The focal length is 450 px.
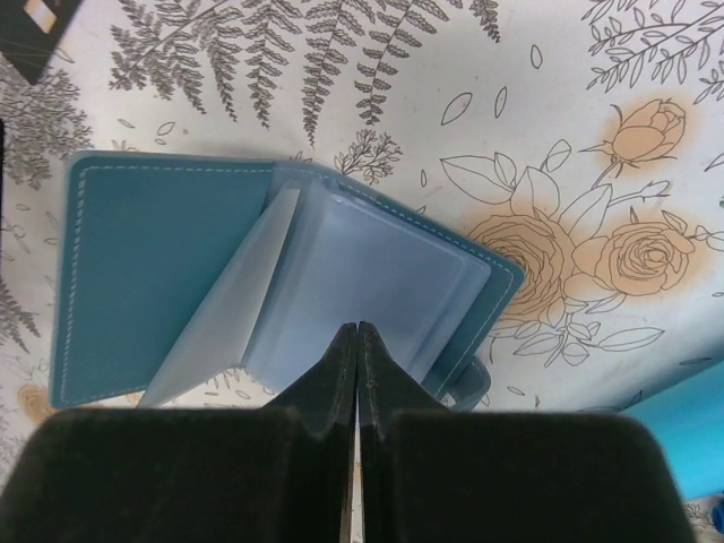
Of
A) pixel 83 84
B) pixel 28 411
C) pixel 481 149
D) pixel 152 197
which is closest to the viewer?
pixel 152 197

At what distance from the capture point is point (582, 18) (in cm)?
12.1

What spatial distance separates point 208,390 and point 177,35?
0.525 ft

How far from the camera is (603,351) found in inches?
6.28

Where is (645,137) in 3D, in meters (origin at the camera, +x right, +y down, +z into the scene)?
(0.083, -0.041, 0.129)

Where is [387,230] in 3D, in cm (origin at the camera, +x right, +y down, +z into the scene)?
(0.9, -1.6, 15.5)

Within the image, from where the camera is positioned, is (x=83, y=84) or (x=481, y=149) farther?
(x=83, y=84)

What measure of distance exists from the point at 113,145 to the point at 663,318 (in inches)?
8.51

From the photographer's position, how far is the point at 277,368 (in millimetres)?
196

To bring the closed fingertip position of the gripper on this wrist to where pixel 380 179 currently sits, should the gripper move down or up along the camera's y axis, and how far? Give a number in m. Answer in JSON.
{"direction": "up", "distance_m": 0.054}

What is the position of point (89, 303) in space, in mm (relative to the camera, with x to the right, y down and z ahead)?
(-81, 8, 131)

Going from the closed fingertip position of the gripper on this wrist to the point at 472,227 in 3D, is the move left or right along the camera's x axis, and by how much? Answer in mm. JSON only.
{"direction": "right", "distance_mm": 39}

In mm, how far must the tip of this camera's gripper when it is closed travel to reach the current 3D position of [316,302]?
33

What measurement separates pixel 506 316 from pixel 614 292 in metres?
0.037

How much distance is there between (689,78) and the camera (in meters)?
0.120

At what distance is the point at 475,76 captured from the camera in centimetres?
13.4

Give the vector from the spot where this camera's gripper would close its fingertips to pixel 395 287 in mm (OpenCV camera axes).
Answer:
(13, -15, 13)

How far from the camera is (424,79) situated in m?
0.138

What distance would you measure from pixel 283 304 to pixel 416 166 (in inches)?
3.03

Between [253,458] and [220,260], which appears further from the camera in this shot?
[220,260]

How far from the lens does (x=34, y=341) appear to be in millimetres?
247

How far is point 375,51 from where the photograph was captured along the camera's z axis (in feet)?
0.454

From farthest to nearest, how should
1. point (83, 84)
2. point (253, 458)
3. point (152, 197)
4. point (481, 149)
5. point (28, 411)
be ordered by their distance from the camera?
point (28, 411)
point (83, 84)
point (481, 149)
point (152, 197)
point (253, 458)

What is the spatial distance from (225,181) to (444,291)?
0.082 meters

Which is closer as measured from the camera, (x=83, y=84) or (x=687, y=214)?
(x=687, y=214)

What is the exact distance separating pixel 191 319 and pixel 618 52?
0.520ft

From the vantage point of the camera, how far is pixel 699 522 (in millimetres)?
177
